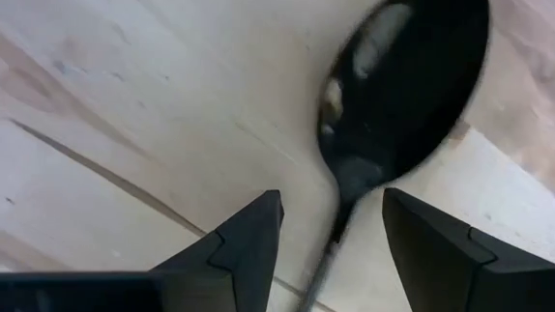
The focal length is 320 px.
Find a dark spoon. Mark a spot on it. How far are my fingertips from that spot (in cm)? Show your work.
Where the fingertips would meet: pixel (337, 206), depth ≈ 10.9 cm
Dark spoon: pixel (406, 77), depth ≈ 9.2 cm
Ahead = object depth - fingertip depth = 9.2 - 10.9 = -1.7 cm
Right of the fingertips ≈ 1.9 cm
Down from the fingertips ≈ -4.0 cm
Total distance = sqrt(ahead^2 + right^2 + down^2) = sqrt((-1.7)^2 + 1.9^2 + (-4.0)^2) = 4.7 cm
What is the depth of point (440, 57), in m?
0.089
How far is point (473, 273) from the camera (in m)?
0.059
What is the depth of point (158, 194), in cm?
10.5
